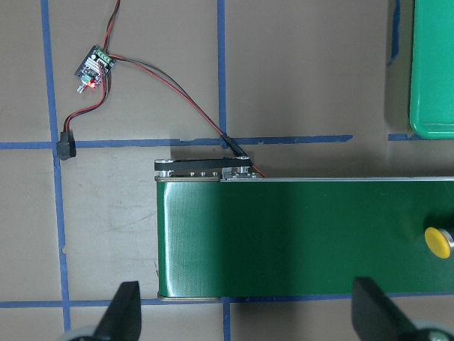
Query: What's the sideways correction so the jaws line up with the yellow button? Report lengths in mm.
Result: 254 right
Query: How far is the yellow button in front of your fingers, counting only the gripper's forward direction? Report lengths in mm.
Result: 259
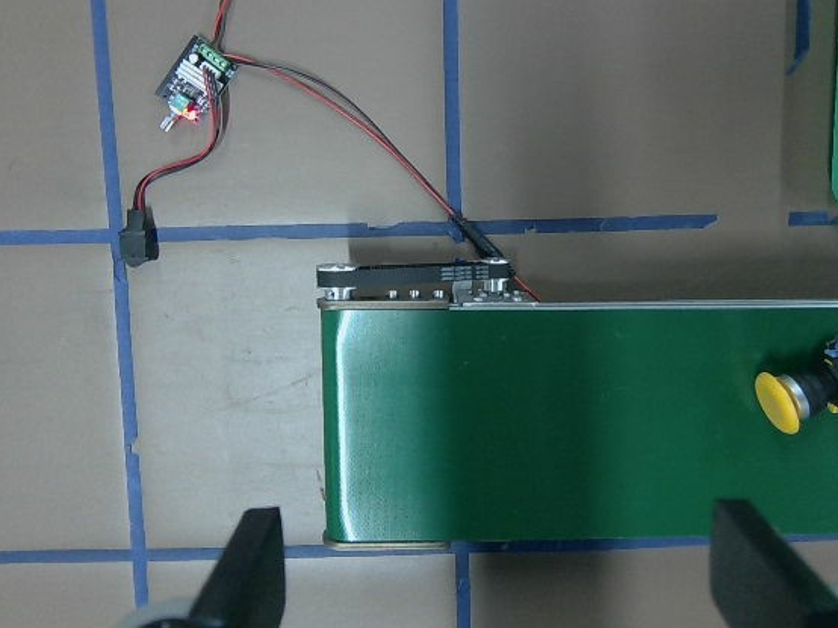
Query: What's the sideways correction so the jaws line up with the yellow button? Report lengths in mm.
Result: 194 right
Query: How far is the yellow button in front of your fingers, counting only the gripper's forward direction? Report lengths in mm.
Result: 266
